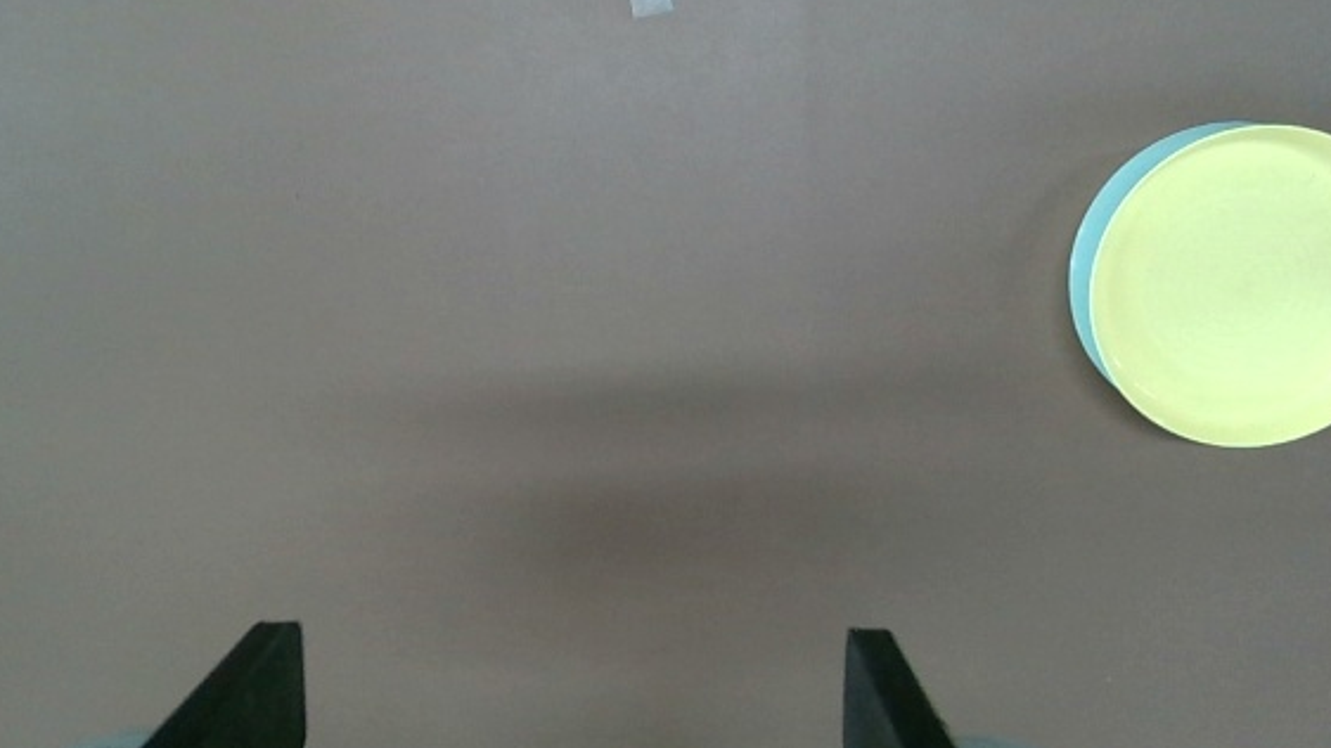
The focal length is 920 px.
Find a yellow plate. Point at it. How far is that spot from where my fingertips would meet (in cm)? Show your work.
Where the fingertips would meet: at (577, 648), depth ≈ 16.4 cm
Yellow plate: at (1239, 261), depth ≈ 54.1 cm
Ahead = object depth - fingertip depth = 54.1 - 16.4 = 37.7 cm
Right of the fingertips ≈ 37.0 cm
Down from the fingertips ≈ -8.6 cm
Distance = √(ahead² + right² + down²) = √(37.7² + 37.0² + (-8.6)²) = 53.5 cm
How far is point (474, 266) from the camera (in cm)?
57.3
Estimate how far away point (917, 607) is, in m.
0.589
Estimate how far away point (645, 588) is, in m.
0.594
